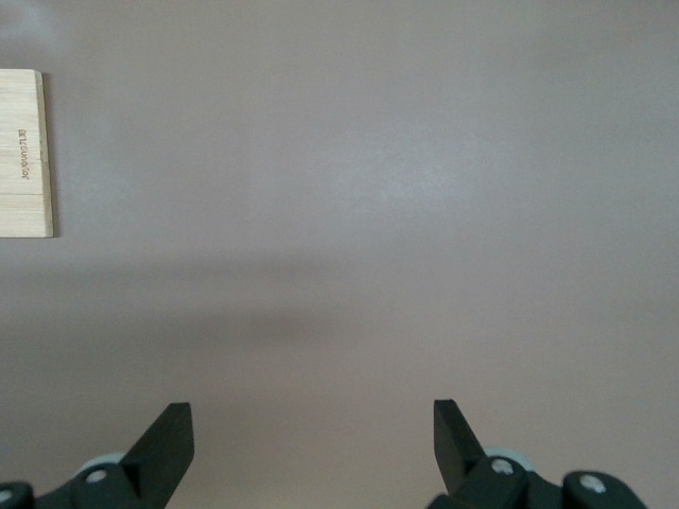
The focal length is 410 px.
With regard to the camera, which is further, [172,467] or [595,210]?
[595,210]

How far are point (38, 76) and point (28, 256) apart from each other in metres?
0.26

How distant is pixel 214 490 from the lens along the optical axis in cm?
66.9

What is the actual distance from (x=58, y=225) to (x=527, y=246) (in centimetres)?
71.3

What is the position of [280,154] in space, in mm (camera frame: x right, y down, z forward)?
(-91, -151, 608)

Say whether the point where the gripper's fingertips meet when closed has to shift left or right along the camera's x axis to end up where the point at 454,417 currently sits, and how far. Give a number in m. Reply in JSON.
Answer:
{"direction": "right", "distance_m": 0.046}

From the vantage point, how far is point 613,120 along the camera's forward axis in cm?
60.5

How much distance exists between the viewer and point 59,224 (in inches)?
24.16

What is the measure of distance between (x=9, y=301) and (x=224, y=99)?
454 millimetres

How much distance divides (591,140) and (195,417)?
0.75m

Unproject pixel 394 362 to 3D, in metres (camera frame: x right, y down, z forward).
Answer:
(0.082, 0.167, 0.647)

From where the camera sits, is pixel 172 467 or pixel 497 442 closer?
pixel 172 467

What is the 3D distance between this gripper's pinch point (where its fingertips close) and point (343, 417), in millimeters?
531

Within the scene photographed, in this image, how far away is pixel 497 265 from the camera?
63.0cm

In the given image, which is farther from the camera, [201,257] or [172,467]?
[201,257]

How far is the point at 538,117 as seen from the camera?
60.4cm

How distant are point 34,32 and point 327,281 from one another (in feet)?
1.81

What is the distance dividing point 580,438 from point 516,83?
0.57 meters

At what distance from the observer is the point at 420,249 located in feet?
2.05

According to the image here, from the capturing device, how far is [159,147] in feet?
1.98

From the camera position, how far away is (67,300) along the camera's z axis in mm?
629

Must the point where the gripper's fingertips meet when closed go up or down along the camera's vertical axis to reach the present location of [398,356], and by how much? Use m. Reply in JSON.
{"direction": "down", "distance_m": 0.099}

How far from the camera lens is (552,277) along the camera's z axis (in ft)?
2.08

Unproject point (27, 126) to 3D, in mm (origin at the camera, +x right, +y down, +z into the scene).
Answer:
(-448, -184, 578)

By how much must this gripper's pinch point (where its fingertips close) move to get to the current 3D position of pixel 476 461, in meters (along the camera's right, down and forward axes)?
(0.048, -0.003, -0.051)
